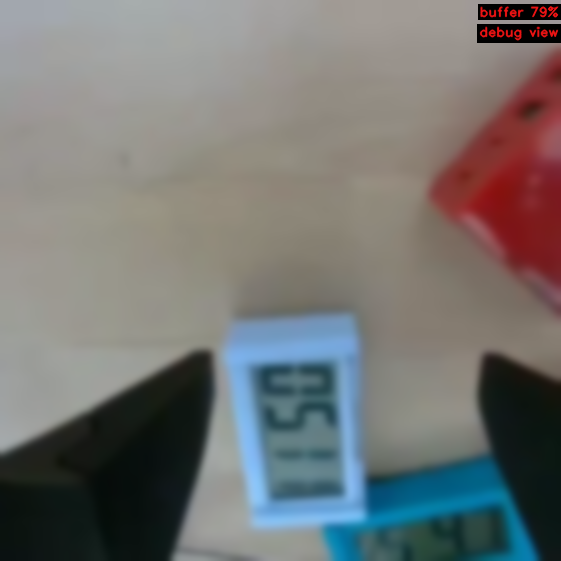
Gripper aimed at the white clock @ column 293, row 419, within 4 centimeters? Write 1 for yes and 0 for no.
1
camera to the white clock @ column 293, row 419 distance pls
13.6 centimeters
